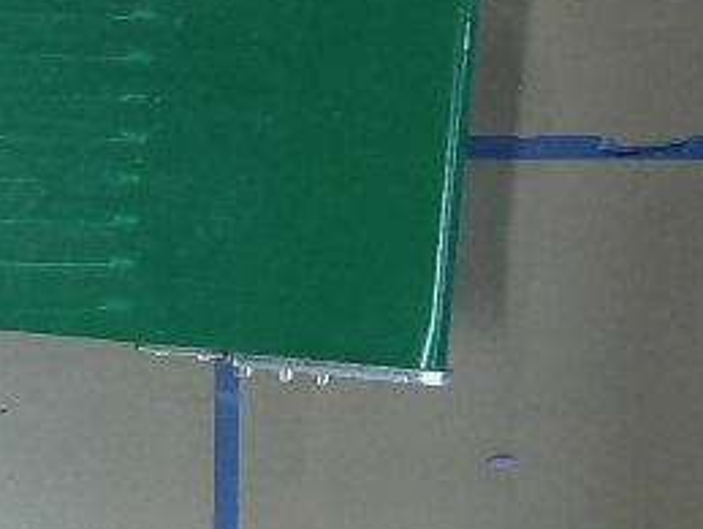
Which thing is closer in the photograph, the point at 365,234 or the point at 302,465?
the point at 365,234

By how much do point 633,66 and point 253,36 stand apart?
177 mm

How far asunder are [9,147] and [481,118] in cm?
19.9

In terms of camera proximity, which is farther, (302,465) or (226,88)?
(302,465)

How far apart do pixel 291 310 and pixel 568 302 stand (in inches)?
5.55

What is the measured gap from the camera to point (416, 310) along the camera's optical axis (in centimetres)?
45.9

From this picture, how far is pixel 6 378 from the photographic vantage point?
0.51 m

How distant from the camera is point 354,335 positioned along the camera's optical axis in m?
0.46

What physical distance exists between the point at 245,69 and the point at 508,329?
168 mm

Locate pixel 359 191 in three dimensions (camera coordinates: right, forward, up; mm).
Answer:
(3, 454, 27)

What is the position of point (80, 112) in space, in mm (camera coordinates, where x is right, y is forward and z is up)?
(-97, 439, 54)

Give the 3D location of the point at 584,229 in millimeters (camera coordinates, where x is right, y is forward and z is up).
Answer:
(96, 538, 15)

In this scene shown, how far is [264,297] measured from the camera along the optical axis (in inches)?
17.75

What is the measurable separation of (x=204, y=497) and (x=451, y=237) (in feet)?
0.52

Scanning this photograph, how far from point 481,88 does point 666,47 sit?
79mm

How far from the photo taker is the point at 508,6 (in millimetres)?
527

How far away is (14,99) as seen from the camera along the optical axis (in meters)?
0.44

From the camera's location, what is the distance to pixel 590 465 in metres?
0.55

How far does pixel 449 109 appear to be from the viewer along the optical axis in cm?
45.6

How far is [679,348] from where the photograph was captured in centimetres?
54.6
